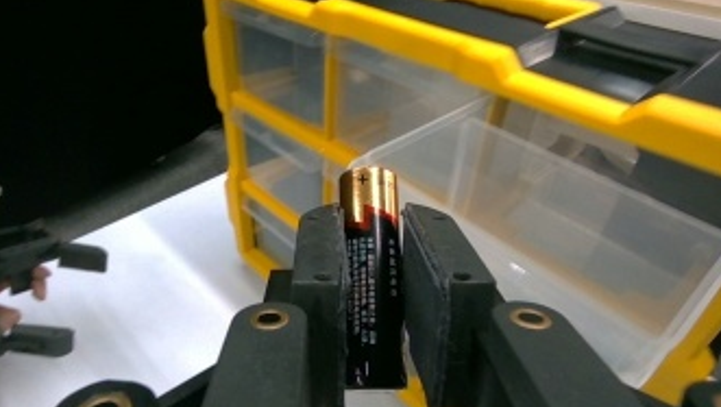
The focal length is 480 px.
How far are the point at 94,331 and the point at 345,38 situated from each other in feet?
1.257

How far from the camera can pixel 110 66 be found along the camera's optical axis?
1369 millimetres

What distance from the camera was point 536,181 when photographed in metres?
0.215

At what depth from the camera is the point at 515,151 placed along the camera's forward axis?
217mm

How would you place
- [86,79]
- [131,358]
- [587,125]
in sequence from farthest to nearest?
1. [86,79]
2. [131,358]
3. [587,125]

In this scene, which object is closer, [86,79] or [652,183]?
[652,183]

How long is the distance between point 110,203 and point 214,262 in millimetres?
1220

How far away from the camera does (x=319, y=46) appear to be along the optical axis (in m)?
0.309

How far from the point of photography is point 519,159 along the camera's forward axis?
0.217 m

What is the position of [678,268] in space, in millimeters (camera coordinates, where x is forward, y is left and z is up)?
(184, -119, -25)

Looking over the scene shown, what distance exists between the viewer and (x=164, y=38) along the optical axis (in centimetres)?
146.6

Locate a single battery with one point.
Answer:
(371,281)

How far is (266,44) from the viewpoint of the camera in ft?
1.201

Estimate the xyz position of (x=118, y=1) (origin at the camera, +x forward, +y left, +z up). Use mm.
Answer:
(1305, 684, 573)

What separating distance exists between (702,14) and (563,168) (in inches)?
46.99

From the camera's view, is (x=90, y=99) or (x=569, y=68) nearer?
(x=569, y=68)

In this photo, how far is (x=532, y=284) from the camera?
23.7 cm

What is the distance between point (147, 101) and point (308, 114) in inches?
53.35
